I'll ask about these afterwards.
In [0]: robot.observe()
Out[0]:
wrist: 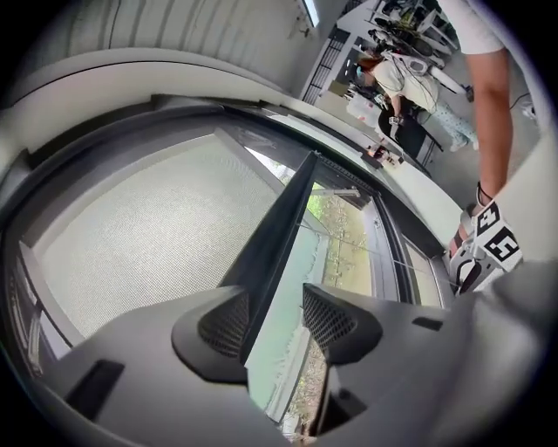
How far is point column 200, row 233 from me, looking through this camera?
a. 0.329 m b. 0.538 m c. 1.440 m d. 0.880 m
a
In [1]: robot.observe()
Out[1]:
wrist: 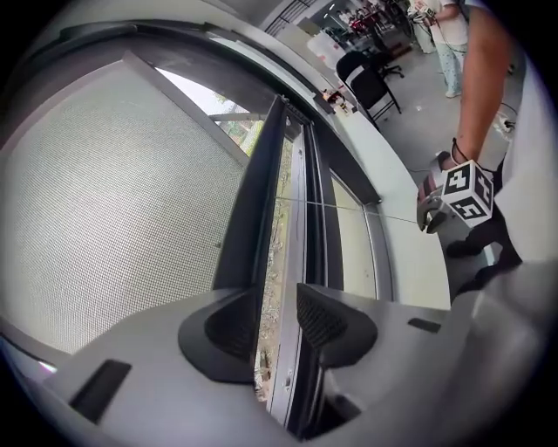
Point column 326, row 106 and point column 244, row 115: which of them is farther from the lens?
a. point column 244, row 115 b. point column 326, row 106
b
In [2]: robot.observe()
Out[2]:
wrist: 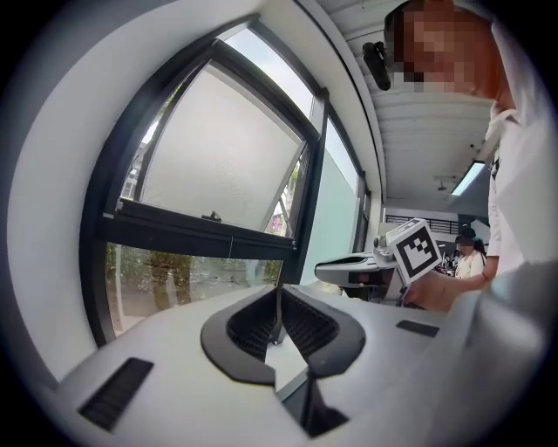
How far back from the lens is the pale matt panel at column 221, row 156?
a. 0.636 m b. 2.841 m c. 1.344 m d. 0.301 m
a
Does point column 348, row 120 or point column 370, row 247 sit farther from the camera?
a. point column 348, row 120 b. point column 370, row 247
b
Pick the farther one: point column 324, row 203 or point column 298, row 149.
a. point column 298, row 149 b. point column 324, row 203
b
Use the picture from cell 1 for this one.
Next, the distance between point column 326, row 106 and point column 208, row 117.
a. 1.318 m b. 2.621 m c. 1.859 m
c
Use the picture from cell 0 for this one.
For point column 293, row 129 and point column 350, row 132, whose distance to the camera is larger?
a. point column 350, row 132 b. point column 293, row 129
a
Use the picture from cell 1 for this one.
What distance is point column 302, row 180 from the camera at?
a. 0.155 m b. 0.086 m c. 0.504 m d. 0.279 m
d
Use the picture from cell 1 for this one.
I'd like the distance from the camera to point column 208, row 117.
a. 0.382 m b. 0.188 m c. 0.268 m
a
